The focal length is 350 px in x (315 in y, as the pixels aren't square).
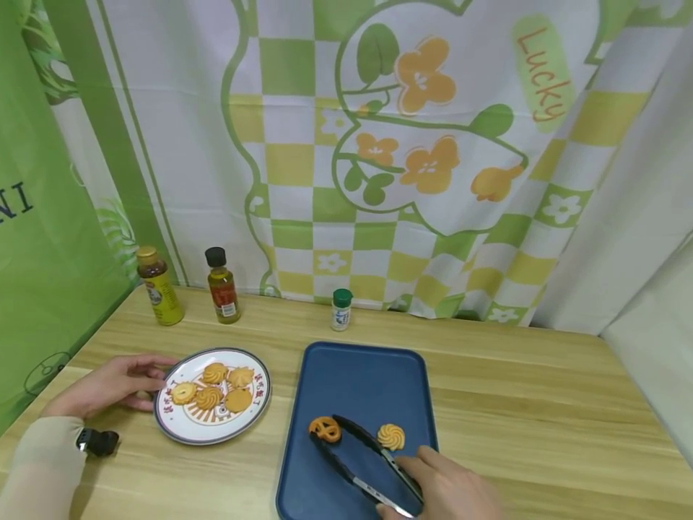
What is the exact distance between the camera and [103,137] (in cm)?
54.3

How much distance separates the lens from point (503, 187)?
516 mm

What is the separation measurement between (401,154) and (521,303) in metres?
0.425

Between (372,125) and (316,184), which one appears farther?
(316,184)

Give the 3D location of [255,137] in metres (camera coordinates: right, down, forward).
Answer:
(-0.133, -0.197, 0.503)

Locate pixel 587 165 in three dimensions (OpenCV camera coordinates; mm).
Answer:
(343, -148, 514)

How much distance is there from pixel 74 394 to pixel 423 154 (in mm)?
607

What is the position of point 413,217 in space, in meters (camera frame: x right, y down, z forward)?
(0.113, -0.079, 0.593)

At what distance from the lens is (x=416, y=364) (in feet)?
2.079

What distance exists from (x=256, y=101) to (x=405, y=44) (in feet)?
0.677

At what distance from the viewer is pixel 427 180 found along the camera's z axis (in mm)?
542

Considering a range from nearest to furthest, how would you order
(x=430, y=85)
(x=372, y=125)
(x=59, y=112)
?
(x=430, y=85) < (x=372, y=125) < (x=59, y=112)

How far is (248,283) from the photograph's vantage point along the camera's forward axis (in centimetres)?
75.8

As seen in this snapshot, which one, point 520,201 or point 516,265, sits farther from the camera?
point 516,265

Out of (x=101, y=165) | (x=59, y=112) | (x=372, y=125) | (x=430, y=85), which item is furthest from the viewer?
(x=101, y=165)

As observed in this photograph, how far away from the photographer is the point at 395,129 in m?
0.480

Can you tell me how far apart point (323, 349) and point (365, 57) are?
0.513 meters

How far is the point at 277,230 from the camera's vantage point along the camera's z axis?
0.612 metres

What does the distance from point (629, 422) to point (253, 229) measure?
2.372 feet

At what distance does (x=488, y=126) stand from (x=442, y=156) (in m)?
0.073

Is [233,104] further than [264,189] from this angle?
No

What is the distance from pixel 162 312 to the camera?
0.652 m

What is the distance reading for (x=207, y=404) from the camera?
546 millimetres
